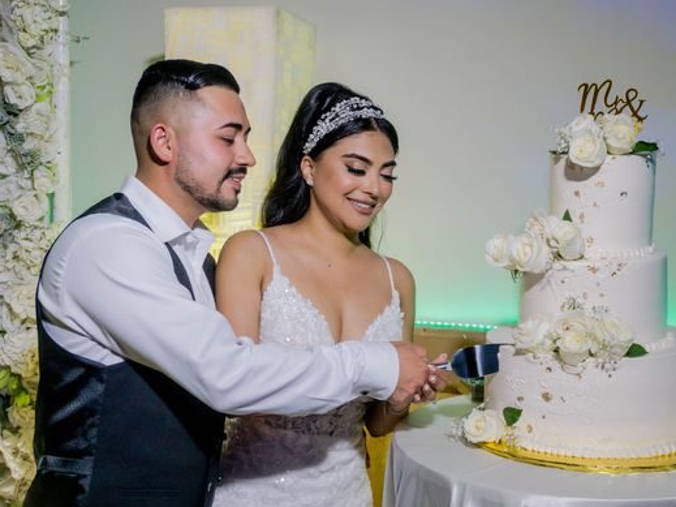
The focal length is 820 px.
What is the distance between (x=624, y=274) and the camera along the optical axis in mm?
2393

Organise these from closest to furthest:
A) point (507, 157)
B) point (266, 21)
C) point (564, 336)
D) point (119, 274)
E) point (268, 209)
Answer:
1. point (119, 274)
2. point (564, 336)
3. point (268, 209)
4. point (266, 21)
5. point (507, 157)

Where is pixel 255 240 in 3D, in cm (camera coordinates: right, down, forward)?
(-24, -4, 246)

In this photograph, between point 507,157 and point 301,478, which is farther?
point 507,157

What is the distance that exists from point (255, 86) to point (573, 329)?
7.10 ft

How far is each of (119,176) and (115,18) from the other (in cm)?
95

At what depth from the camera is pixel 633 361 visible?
2251 mm

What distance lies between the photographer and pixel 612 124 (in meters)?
2.41

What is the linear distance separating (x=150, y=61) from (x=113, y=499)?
3661 mm

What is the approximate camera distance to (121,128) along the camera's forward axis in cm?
514

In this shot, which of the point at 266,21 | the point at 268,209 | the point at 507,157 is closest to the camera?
the point at 268,209

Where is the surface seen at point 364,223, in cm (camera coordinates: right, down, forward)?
(8, -9, 253)

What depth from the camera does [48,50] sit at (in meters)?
3.67

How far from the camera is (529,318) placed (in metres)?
2.48

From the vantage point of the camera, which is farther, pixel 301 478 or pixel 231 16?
pixel 231 16

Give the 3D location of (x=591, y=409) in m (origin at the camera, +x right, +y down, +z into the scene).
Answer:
(0.71, 0.44, 2.27)

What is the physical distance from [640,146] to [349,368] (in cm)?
114

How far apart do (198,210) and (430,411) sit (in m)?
1.16

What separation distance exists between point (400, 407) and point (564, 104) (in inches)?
106

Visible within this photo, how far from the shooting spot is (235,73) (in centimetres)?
388

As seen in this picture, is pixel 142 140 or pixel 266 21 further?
pixel 266 21

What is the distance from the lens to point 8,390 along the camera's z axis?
3.65 metres

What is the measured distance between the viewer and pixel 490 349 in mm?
2423
